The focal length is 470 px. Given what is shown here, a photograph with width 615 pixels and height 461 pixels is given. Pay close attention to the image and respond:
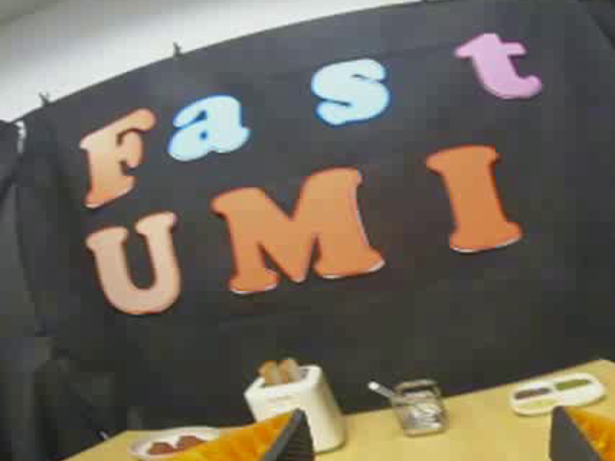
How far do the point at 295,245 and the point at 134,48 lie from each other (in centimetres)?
91.4

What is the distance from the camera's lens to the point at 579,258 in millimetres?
873

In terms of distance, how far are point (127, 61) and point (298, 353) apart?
3.593 feet

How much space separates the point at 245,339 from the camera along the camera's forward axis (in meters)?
1.026

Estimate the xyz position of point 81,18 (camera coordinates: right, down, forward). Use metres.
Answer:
(-0.860, -0.852, 1.380)

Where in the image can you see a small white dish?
[170,438]

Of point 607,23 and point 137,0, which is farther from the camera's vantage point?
point 137,0

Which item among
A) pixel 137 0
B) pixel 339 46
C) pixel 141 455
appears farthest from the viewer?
pixel 137 0

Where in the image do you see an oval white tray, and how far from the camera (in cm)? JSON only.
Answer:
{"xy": [555, 391], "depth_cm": 68.8}

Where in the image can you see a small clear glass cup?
(421, 411)

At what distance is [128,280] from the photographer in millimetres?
1110

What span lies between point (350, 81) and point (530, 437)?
90.7 cm

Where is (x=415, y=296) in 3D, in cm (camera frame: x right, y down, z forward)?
(22.2, 15.7, 95.3)

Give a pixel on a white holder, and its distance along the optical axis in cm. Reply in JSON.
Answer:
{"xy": [294, 396], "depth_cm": 72.7}

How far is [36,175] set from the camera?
1.184 meters

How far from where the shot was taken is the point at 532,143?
36.39 inches

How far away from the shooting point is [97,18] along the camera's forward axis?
1.366 meters

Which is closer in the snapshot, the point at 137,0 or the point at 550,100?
the point at 550,100

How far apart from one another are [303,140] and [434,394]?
66.9 cm

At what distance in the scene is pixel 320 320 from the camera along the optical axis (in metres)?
0.993

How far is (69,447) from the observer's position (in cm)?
98.6
